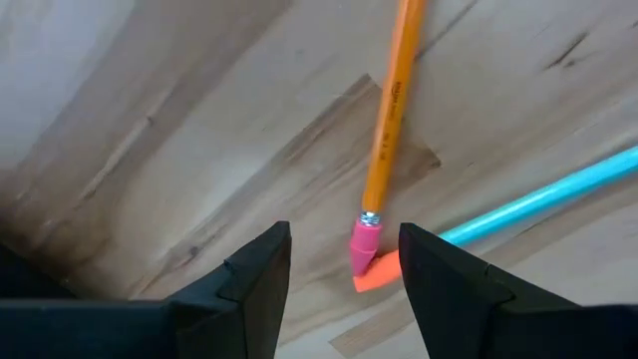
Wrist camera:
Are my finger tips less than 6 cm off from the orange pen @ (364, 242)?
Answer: Yes.
